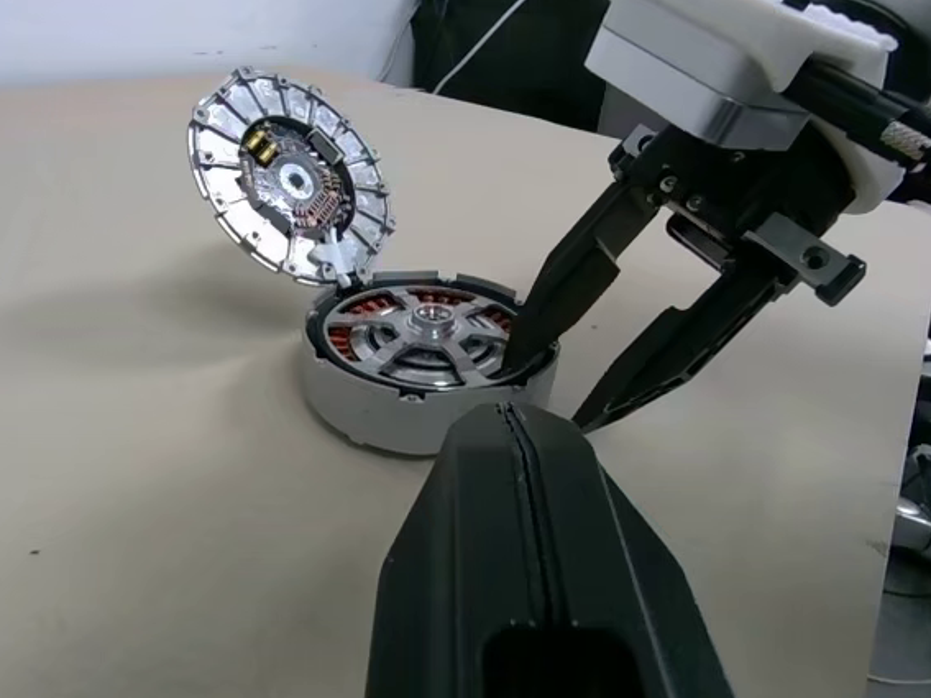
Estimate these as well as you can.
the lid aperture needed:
82 mm.
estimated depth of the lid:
249 mm.
